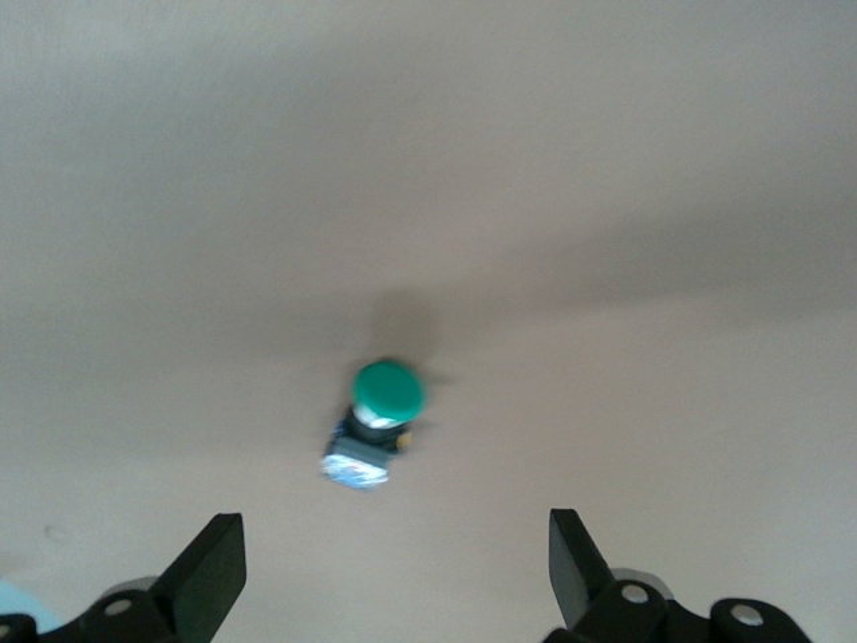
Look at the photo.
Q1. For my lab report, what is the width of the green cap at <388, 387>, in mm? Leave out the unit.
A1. 38

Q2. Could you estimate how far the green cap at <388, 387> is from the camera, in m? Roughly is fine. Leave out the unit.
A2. 0.27

